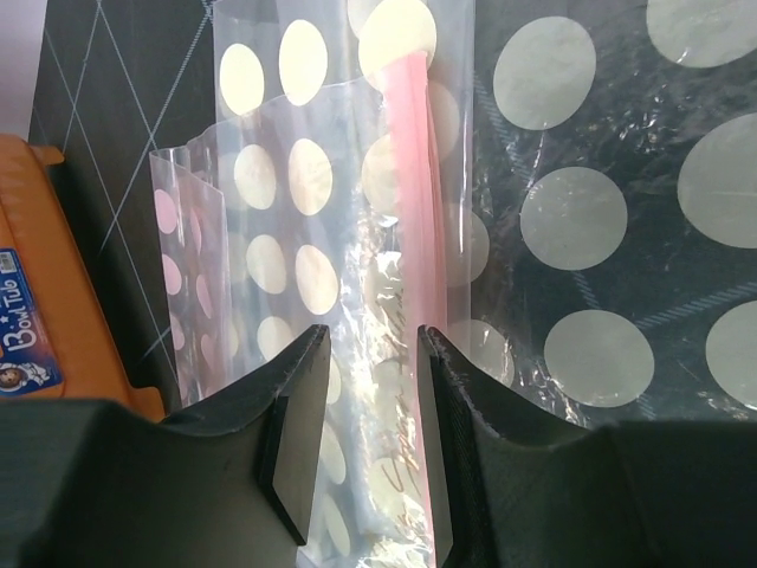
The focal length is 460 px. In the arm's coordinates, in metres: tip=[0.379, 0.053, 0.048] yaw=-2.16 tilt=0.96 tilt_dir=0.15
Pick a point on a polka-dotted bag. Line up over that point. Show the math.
Polka-dotted bag: pixel (613, 257)
Spot straight below the gripper: (409, 326)
Offset right in the picture ≈ 0.060 m
Offset up in the picture ≈ 0.031 m
Picture right, in the arm's axes = (cos(yaw), sin(yaw)) = (cos(-2.16), sin(-2.16)) = (-0.556, -0.831)
Picture up, in the arm's axes = (-sin(yaw), cos(yaw)) = (0.831, -0.556)
Move = offset right · picture right + offset up · picture up = 0.060 · (-0.556, -0.831) + 0.031 · (0.831, -0.556) = (-0.008, -0.067) m
Goal = tip + move = (0.379, 0.053) + (-0.008, -0.067) = (0.371, -0.014) m
Distance to move = √((-0.008)² + (-0.067)²) = 0.067 m
Lined up before moving (within 0.02 m)? 0.067 ≥ 0.02, so no
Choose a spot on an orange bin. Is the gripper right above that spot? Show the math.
Orange bin: pixel (59, 354)
Spot straight below the gripper: (409, 326)
Offset right in the picture ≈ -0.299 m
Offset up in the picture ≈ -0.081 m
Picture right, in the arm's axes = (cos(yaw), sin(yaw)) = (cos(-2.16), sin(-2.16)) = (-0.556, -0.831)
Picture up, in the arm's axes = (-sin(yaw), cos(yaw)) = (0.831, -0.556)
Move = offset right · picture right + offset up · picture up = -0.299 · (-0.556, -0.831) + (-0.081) · (0.831, -0.556) = (0.099, 0.294) m
Goal = tip + move = (0.379, 0.053) + (0.099, 0.294) = (0.478, 0.347) m
Distance to move = √(0.099² + 0.294²) = 0.310 m
Lined up (within 0.02 m)? 0.310 ≥ 0.02, so no
